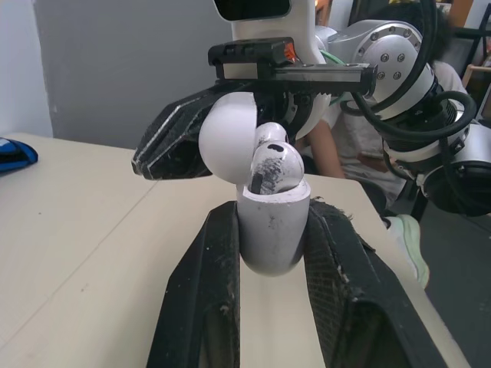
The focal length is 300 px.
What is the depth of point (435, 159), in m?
0.265
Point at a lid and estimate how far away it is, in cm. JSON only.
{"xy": [226, 138], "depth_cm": 8.1}
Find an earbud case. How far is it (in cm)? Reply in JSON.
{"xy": [270, 244], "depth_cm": 8.1}
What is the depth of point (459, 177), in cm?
25.4
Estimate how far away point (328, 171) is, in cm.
91.5
